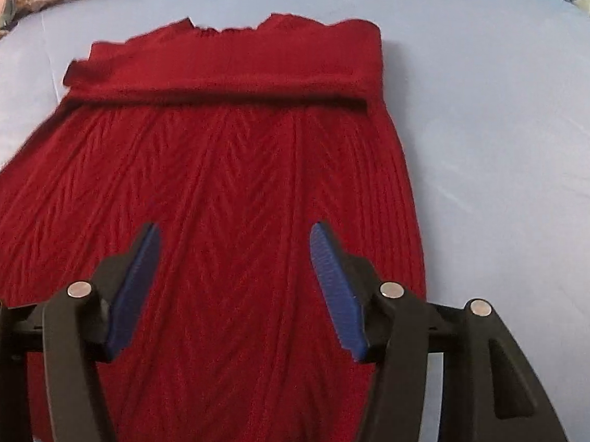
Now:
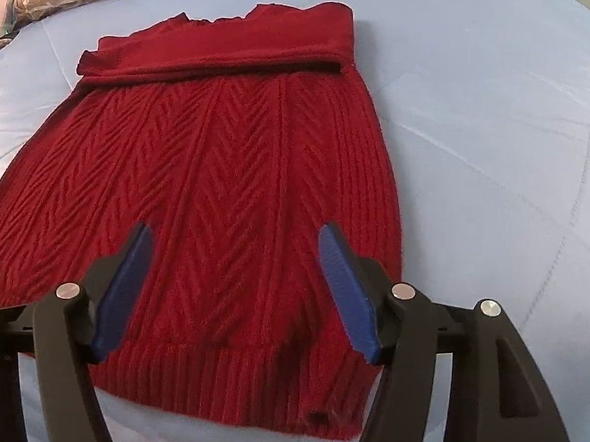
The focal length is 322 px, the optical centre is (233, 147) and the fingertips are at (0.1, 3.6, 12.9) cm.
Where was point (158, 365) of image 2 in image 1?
out of view
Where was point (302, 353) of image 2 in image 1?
out of view
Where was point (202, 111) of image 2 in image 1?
[201, 151]
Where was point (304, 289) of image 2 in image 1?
[306, 405]
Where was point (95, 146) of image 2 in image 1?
[76, 183]
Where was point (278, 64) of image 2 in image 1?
[293, 96]
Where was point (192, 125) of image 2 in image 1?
[188, 169]
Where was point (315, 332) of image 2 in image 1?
out of view
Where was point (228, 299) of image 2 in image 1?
[218, 411]
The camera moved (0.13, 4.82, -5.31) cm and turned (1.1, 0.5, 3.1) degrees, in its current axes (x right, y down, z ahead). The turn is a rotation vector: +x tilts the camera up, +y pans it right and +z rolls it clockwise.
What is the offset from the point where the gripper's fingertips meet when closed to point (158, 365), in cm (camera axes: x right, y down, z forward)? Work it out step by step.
Same point in image 1: out of view, so can't triangulate
Depth ≈ 15.7 cm
Right of the camera ≈ -4.5 cm
Down from the camera ≈ 13.1 cm
From the fingertips = (right, down, depth) - fingertips = (-4.5, 13.1, 15.7) - (0.1, 3.6, 12.9) = (-4.6, 9.5, 2.8) cm
Between the fingers? no
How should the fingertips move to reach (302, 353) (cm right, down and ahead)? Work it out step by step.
Same point in image 1: out of view, so can't triangulate
Depth ≈ 14.7 cm
Right of the camera ≈ 3.8 cm
Down from the camera ≈ 11.3 cm
From the fingertips = (right, down, depth) - fingertips = (3.8, 11.3, 14.7) - (0.1, 3.6, 12.9) = (3.7, 7.7, 1.8) cm
Between the fingers? no
